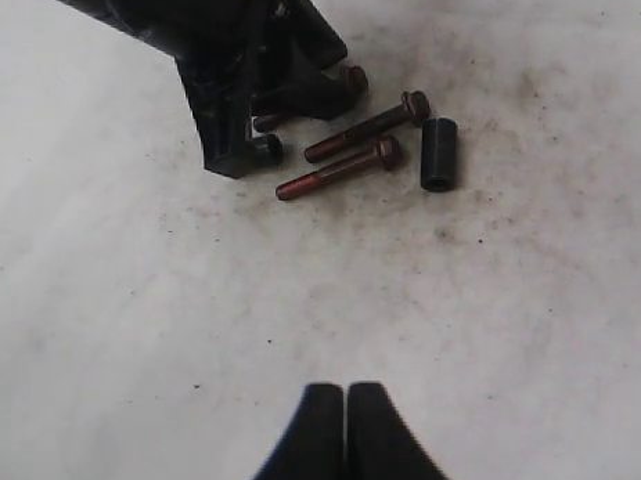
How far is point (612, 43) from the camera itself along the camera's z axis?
33.1cm

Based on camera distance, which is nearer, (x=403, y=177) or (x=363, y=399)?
(x=363, y=399)

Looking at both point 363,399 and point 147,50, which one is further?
point 147,50

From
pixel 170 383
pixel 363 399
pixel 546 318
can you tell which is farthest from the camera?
pixel 170 383

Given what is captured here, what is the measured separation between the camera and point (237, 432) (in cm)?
34.5

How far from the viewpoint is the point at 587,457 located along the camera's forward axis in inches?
10.63

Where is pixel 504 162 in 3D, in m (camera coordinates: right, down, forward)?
(0.091, -0.038, 0.334)

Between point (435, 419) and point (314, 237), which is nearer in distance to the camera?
point (435, 419)

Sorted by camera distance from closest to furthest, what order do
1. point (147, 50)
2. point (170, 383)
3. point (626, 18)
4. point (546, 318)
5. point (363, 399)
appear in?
1. point (363, 399)
2. point (546, 318)
3. point (626, 18)
4. point (170, 383)
5. point (147, 50)

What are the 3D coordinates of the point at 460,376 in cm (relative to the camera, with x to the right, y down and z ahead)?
(6.3, 6.2, 30.5)

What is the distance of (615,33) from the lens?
33.3 cm

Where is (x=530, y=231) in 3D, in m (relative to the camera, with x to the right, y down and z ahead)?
(0.099, -0.004, 0.315)

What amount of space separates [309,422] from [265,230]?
289 millimetres

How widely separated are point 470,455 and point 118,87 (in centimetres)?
34.9

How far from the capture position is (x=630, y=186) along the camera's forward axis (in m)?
0.30

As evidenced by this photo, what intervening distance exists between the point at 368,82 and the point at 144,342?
197mm

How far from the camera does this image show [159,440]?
364mm

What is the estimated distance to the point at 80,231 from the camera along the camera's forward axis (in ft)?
1.48

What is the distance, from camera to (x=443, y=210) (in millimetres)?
339

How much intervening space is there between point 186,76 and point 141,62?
17.4cm

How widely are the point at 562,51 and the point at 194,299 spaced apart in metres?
0.24

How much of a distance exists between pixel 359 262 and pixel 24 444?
0.748 ft

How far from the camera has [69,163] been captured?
1.577ft
